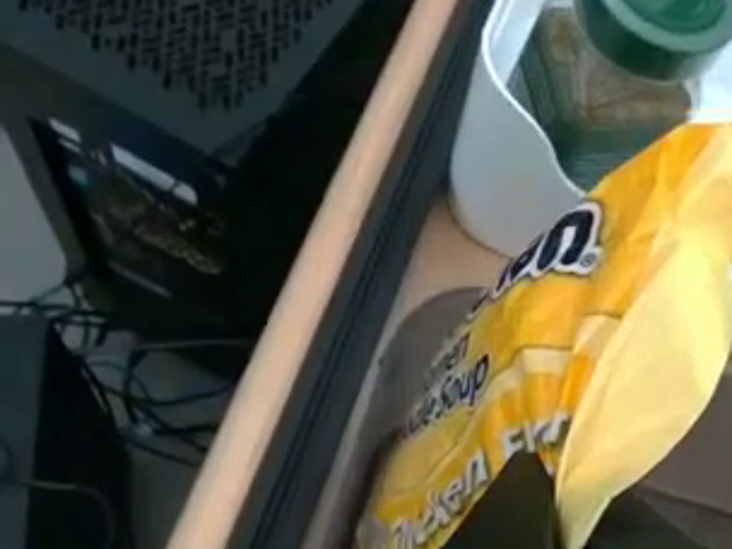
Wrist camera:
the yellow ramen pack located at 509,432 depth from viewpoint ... 10.6 cm
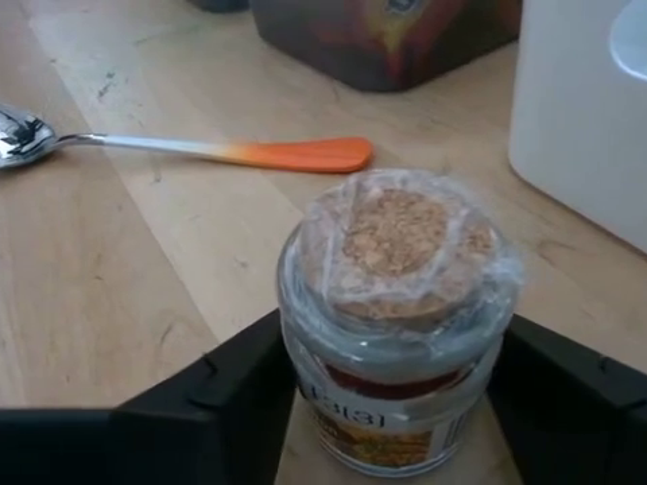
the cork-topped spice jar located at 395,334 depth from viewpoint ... 5.8 cm
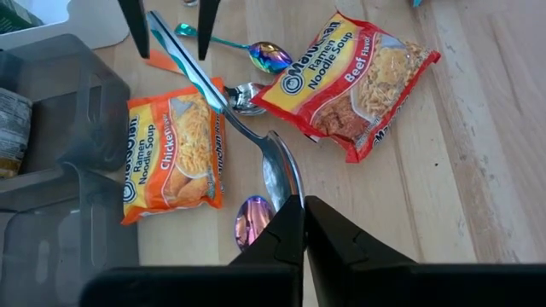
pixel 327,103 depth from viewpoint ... 25.2 cm
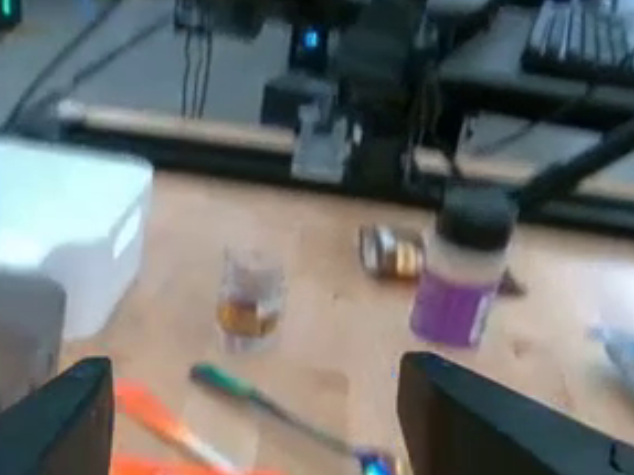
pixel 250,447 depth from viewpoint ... 39.1 cm
